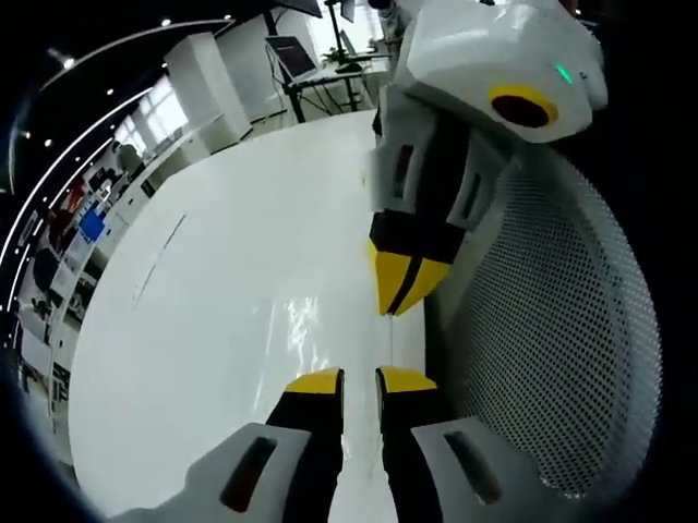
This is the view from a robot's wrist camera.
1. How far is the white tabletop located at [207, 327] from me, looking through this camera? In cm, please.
Close to 26.9 cm.
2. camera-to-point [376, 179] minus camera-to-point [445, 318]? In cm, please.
-11.2 cm, approximately.
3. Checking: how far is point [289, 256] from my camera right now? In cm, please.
I'd estimate 31.5 cm.
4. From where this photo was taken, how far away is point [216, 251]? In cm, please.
Roughly 36.5 cm from the viewpoint.
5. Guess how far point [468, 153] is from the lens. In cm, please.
I'd say 10.5 cm.
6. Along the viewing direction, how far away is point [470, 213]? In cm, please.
I'd estimate 12.2 cm.
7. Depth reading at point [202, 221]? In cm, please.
Roughly 45.0 cm.
